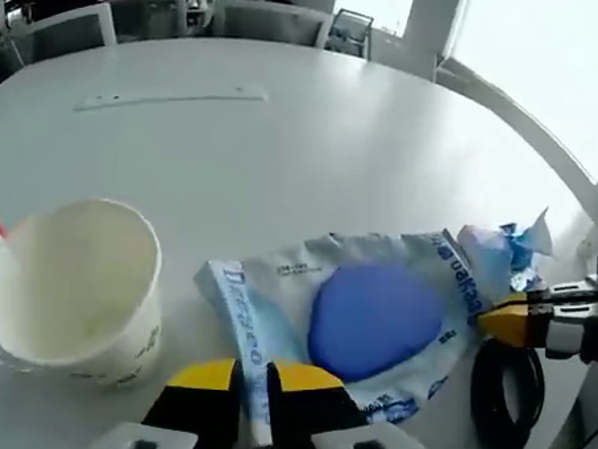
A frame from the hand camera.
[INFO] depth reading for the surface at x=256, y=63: 49.7 cm
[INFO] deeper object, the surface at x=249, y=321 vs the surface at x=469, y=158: the surface at x=469, y=158
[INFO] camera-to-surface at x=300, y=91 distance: 41.4 cm
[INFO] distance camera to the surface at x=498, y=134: 54.4 cm
